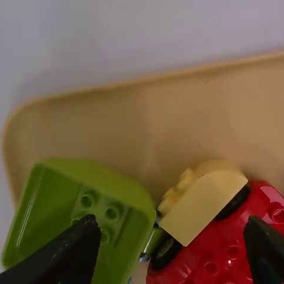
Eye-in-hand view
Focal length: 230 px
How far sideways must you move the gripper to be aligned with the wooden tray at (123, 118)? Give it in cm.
Left by 3 centimeters.
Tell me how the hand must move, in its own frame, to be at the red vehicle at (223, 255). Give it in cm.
Right by 3 centimeters, down by 3 centimeters and forward by 1 centimeter.
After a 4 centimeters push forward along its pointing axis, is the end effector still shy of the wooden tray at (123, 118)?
Yep.
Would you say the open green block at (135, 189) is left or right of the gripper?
Left.
